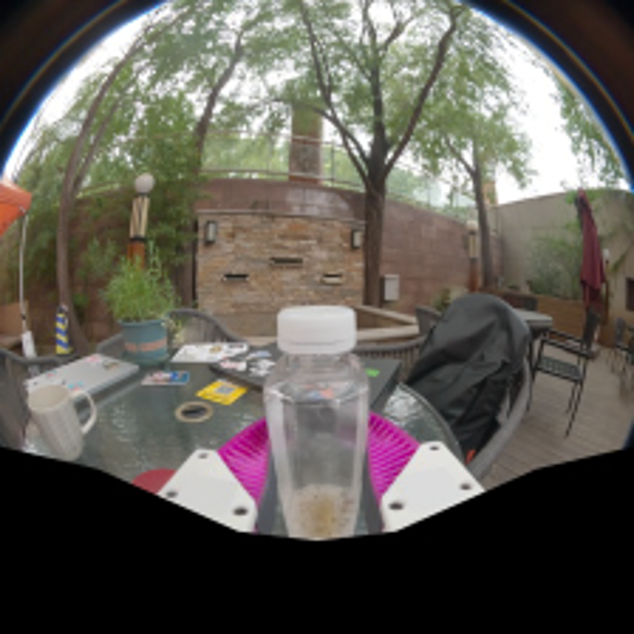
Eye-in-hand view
Looking at this photo, what's the depth of the spot at pixel column 244, row 225 in feet? Leave out the unit.

10.8

At which pixel can you see the potted green plant, and how far away, in feet?

column 140, row 298, 1.6 ft

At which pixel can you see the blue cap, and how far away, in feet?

not visible

Find the depth of the spot at pixel column 151, row 182. (Unit: feet) Leave out the unit.

6.2

